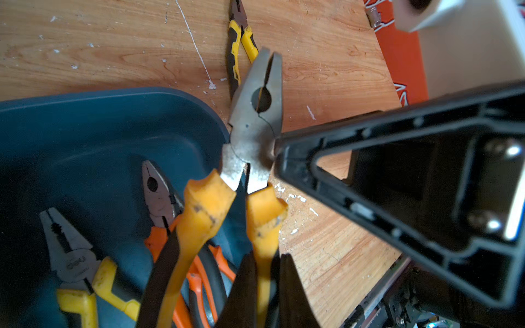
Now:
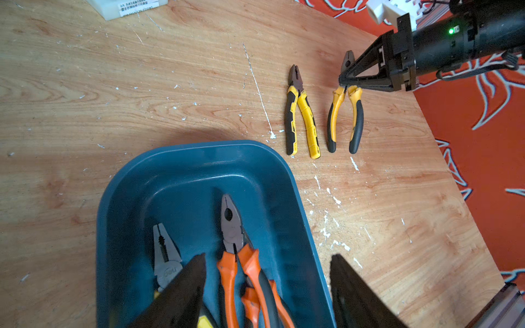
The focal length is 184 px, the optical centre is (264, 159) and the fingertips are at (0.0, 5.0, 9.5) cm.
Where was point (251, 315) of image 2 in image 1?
[194, 286]
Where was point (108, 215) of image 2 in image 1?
out of view
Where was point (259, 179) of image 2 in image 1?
[196, 139]
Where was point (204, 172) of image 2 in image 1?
[117, 136]
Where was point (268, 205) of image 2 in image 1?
[208, 168]
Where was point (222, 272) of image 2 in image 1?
[151, 248]
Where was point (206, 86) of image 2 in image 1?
[106, 20]
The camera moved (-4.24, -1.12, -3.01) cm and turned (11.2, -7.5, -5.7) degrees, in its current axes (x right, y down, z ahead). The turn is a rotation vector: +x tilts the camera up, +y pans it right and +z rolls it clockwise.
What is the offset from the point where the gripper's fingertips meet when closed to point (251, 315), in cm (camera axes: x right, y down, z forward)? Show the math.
Same point in image 1: (194, 286)
Lens distortion: small
Corrected for the turn = (194, 286) rotated by (-11.2, 7.5, 5.7) degrees = (196, 332)
Parallax in x = 196 − 251 = -55 px
Pixels from centre = 196 − 264 = -68 px
Depth = (focal length × move right − pixels from centre × move ahead) ÷ parallax = (184 × (-4.24) − (-68) × (-3.01)) ÷ (-55) = (-780.16 − 204.68) ÷ (-55) = -984.84 ÷ (-55) = 17.9 cm
Right of the camera ≈ -1.2 cm
Down from the camera ≈ 14.2 cm
Offset = (right, down, depth) − fingertips = (-1.2, 14.2, 17.9) − (0.0, 5.0, 9.5) = (-1.2, 9.2, 8.4) cm
Is that point where the fingertips would close? no
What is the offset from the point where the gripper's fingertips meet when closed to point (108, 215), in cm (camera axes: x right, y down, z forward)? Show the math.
Same point in image 1: out of view, so can't triangulate
Depth by eye ≈ 12.5 cm
Right of the camera ≈ -10.6 cm
Down from the camera ≈ 3.6 cm
Offset = (right, down, depth) − fingertips = (-10.6, 3.6, 12.5) − (0.0, 5.0, 9.5) = (-10.6, -1.4, 3.0) cm
Is that point where the fingertips would close? no
